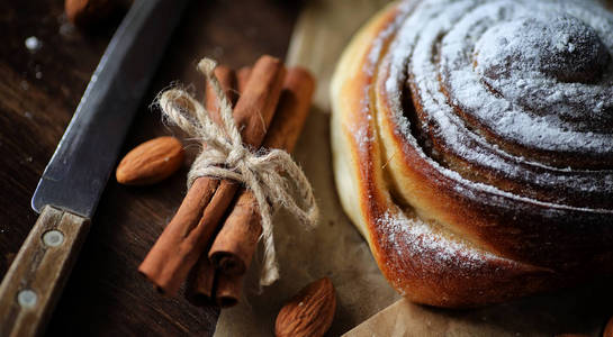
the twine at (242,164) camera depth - 8.6 inches
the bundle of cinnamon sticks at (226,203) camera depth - 8.7 inches
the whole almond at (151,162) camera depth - 9.5 inches
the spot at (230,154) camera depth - 8.7 inches
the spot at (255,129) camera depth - 9.3 inches
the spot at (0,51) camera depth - 10.2 inches
